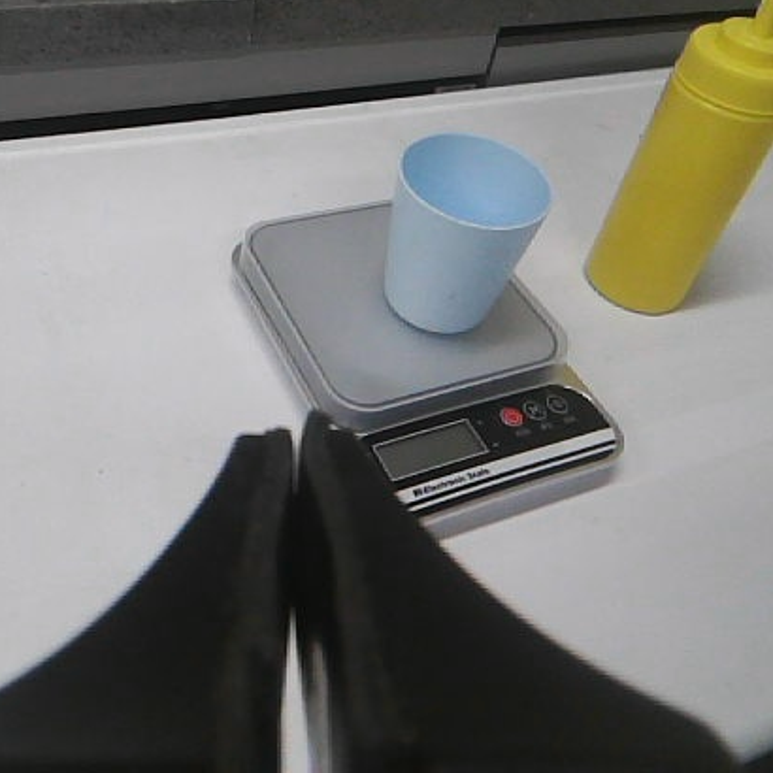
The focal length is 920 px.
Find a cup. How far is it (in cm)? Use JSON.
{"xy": [460, 232], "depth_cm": 42.0}
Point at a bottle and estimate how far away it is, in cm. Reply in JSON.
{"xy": [689, 168], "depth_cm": 50.5}
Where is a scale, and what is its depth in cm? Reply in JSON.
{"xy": [428, 342], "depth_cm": 47.7}
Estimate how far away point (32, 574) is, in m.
0.393
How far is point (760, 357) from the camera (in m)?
0.556
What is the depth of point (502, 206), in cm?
47.1
